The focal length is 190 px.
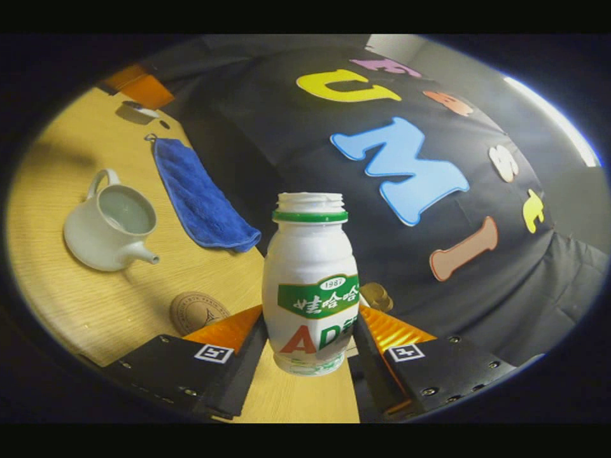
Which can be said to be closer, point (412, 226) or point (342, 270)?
point (342, 270)

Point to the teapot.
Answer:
[109, 232]

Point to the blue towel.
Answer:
[201, 197]

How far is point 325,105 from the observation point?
0.476 meters

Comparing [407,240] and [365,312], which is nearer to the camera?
[365,312]

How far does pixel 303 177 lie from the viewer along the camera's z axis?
1.587ft

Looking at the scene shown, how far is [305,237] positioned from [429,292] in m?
0.621

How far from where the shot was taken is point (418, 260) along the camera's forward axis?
49.4cm

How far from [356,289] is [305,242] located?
0.150 ft

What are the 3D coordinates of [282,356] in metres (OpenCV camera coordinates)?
(-0.016, 0.103, 0.107)

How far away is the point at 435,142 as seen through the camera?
1.570ft

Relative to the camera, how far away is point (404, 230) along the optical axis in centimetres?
49.0

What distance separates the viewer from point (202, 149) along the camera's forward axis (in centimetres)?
47.0

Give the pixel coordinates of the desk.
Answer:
(80, 306)

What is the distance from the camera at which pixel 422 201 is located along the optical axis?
488 mm

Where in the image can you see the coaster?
(197, 312)

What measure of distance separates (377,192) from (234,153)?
0.410m

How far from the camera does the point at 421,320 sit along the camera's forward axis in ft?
1.648

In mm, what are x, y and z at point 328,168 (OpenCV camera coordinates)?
(60, -183, 483)

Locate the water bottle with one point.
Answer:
(310, 280)

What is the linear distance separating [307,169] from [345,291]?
1.447 ft
